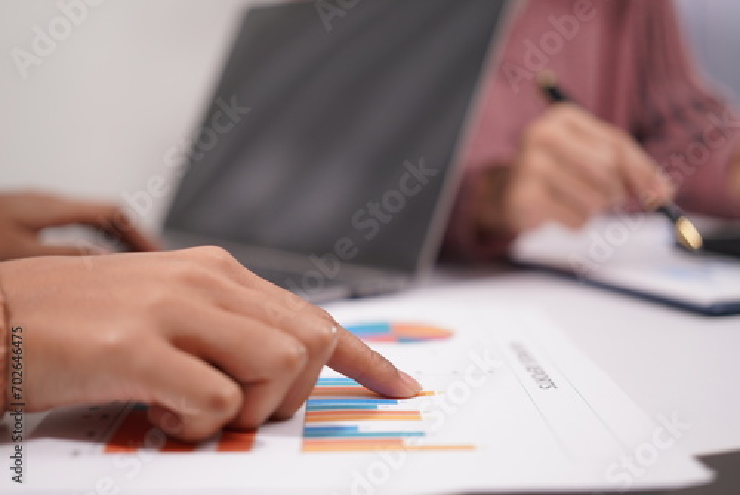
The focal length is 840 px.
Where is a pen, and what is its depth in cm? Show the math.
Location: (665, 209)
Edge pixels: (539, 73), (700, 248)
Size in the image = sqrt((700 - 539)**2 + (248 - 73)**2) = 238 px
Physical size ~ 13.0 cm
Depth = focal length * physical size / size in the image = 840 * 13.0 / 238 = 45.9 cm
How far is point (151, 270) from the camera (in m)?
0.262
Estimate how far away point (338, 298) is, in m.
0.419
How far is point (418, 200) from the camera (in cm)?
46.1
